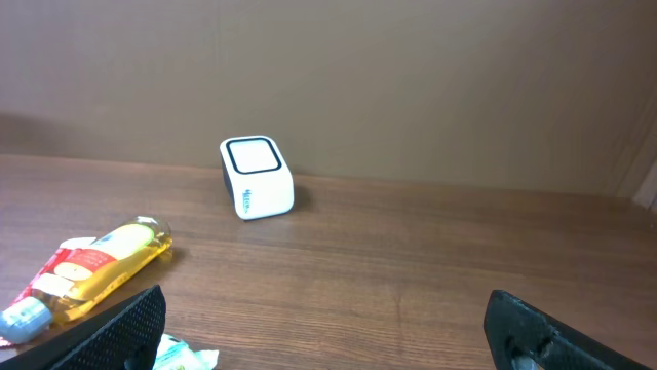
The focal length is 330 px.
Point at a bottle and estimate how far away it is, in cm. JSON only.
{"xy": [78, 282], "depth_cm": 30.2}
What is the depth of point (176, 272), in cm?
37.3
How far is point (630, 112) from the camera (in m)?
0.534
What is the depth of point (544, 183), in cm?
60.4
